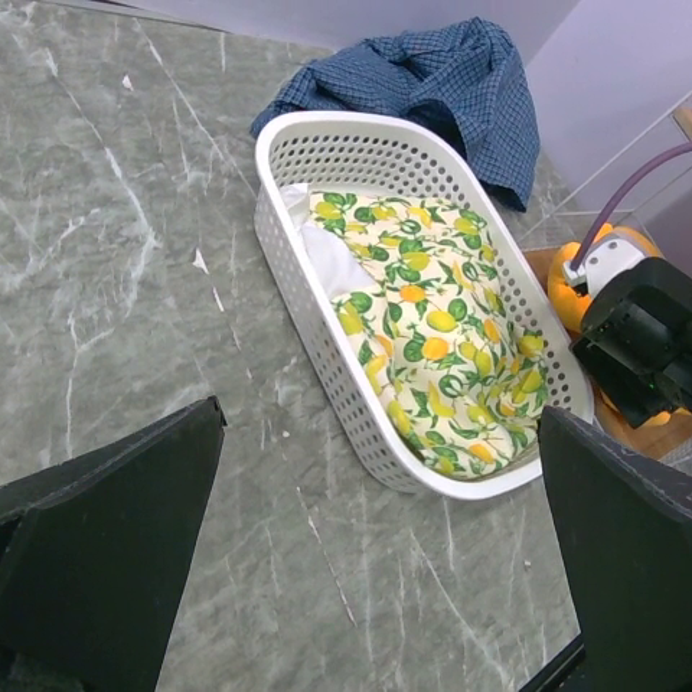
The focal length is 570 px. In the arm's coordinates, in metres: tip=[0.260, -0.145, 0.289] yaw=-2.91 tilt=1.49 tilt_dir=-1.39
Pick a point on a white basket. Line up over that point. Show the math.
White basket: pixel (348, 152)
Spot straight below the gripper: (170, 591)
Error right in the picture ≈ 0.055 m
Error up in the picture ≈ 0.374 m
Picture right, in the arm's axes = (cos(yaw), sin(yaw)) = (cos(-2.91), sin(-2.91)) = (-0.973, -0.230)
Picture up, in the arm's axes = (-sin(yaw), cos(yaw)) = (0.230, -0.973)
Move = error right * picture right + error up * picture up = 0.055 * (-0.973, -0.230) + 0.374 * (0.230, -0.973) = (0.033, -0.377) m
Target = tip + move = (0.260, -0.145) + (0.033, -0.377) = (0.293, -0.522) m
Length of the move = sqrt(0.033^2 + (-0.377)^2) = 0.378 m
Lined up before moving (within 0.02 m)? 0.378 >= 0.02, so no
